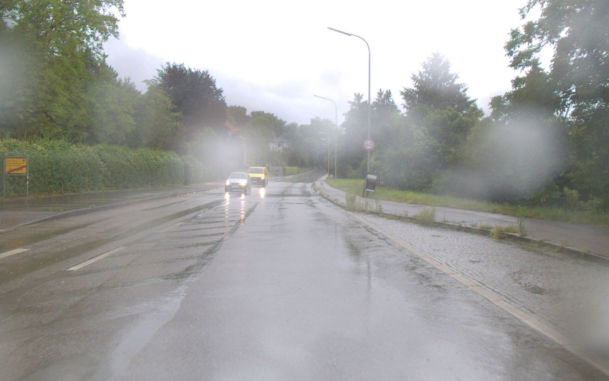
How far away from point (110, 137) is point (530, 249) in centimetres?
3313

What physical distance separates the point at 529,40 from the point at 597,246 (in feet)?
42.7

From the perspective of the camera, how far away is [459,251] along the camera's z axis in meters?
12.5

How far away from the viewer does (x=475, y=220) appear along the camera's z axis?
18.1m

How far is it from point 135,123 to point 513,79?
85.2 feet

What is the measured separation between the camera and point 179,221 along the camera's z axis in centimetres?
1800

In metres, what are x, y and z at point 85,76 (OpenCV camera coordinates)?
(-14.31, -7.08, 41.23)

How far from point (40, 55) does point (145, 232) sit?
28.7m

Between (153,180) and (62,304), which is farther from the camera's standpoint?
(153,180)

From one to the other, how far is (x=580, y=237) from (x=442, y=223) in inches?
215

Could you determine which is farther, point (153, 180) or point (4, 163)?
point (153, 180)

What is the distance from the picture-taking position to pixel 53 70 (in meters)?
41.4

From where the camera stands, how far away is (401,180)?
1674 inches

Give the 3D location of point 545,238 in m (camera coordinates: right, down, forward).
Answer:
(5.40, 1.01, 14.40)

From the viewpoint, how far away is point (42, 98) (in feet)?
124

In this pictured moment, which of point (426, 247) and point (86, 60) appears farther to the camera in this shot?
point (86, 60)

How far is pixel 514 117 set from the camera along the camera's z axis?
21381 millimetres

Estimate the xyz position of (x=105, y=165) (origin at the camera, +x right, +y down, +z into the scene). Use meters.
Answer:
(-11.42, -1.37, 36.21)

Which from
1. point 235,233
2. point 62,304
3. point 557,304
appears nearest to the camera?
point 62,304

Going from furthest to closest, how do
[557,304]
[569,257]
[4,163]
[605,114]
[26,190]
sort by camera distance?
[26,190], [4,163], [605,114], [569,257], [557,304]

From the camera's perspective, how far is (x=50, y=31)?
38.6 meters

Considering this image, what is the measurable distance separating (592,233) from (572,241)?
165 centimetres

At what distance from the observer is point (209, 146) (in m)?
66.4
